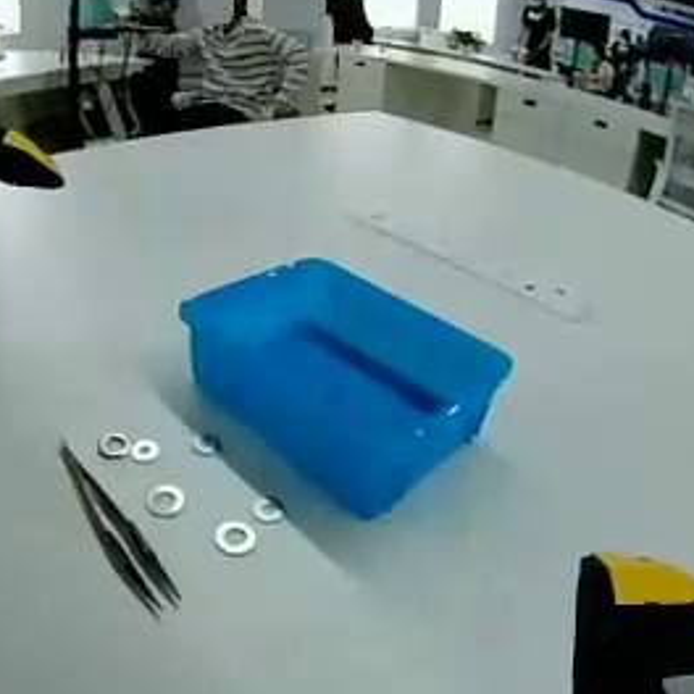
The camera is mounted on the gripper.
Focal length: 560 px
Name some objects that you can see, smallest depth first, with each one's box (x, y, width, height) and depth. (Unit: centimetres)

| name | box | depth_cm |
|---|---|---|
| metal tweezers | [60, 442, 121, 176] | 24.0 |
| metal washer | [213, 520, 45, 37] | 24.8 |
| metal washer | [145, 484, 42, 34] | 26.7 |
| blue plastic bin | [179, 260, 334, 258] | 35.1 |
| black monitor | [557, 5, 53, 45] | 384.5 |

